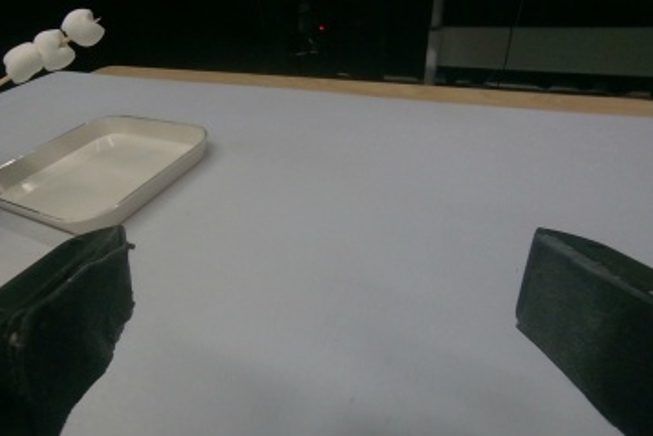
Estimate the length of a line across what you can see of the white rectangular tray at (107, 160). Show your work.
Real size ≈ 15.7 cm
Edge pixels: (21, 213), (196, 126)
Size in pixels = √((196 − 21)² + (213 − 126)²) = 195 px
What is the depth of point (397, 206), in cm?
26.7
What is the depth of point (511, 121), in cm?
34.4
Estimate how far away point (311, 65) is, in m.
1.908
